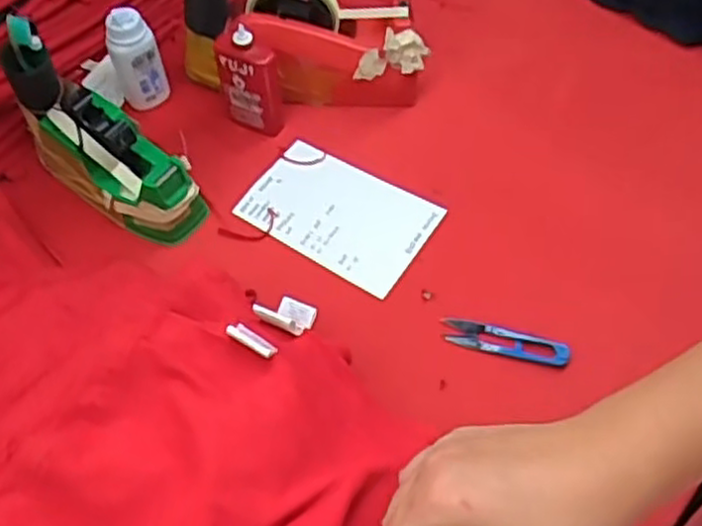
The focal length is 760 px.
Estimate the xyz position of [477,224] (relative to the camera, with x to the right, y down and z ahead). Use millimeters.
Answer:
(116, -35, 689)

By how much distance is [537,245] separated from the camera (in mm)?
696

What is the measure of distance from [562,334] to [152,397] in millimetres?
335

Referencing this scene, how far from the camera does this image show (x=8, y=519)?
1.532 feet

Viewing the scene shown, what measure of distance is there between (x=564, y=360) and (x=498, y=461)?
27.5cm

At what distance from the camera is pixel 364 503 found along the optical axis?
1.617ft

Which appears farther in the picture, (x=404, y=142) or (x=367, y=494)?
(x=404, y=142)

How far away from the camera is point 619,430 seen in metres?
0.361

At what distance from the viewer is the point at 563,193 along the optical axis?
0.731m

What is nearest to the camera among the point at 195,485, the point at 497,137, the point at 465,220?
the point at 195,485

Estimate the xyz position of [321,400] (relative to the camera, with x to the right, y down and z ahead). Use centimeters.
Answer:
(-2.0, 9.5, 52.2)

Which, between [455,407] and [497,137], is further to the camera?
[497,137]

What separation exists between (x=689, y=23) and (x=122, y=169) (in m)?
0.599

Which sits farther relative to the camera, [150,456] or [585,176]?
[585,176]

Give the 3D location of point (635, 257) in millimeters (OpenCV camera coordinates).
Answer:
(267, -5, 704)

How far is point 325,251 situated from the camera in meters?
0.671

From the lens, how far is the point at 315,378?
0.533 meters

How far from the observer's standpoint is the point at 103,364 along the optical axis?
0.505 meters

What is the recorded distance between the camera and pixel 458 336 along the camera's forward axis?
629 millimetres

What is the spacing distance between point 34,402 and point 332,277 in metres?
0.257

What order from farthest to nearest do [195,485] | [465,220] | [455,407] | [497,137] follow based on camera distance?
[497,137] → [465,220] → [455,407] → [195,485]

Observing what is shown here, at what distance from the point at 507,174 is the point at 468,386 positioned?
23.2 cm

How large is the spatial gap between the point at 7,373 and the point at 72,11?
1.224 ft
